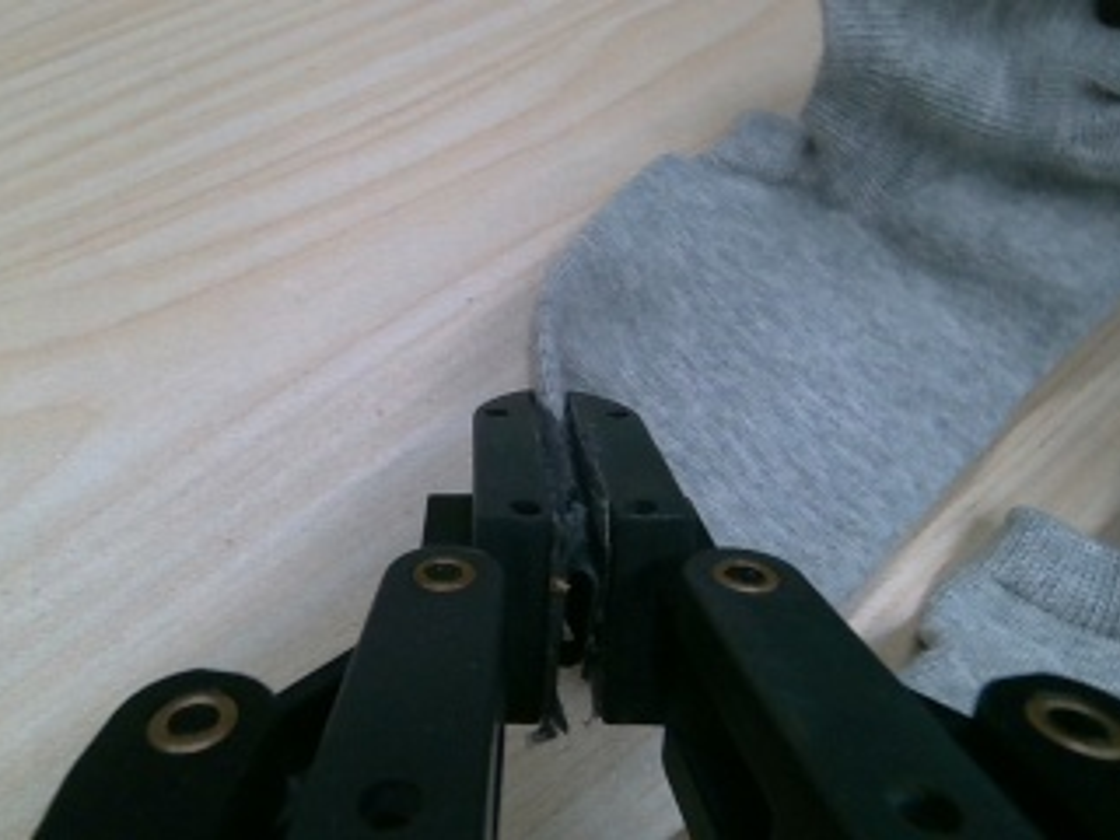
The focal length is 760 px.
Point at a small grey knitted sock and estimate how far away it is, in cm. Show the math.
Position in the image: (824, 292)
Edge pixels: (786, 120), (1048, 363)
Size in the image = √((1048 - 786)² + (363 - 120)²) = 357 px
Physical size ≈ 7.1 cm
Distance from the camera = focal length × physical size / size in the image = 760 × 7.1 / 357 = 15.1 cm
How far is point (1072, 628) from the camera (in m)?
0.102
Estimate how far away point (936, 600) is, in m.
0.121
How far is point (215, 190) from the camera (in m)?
0.148
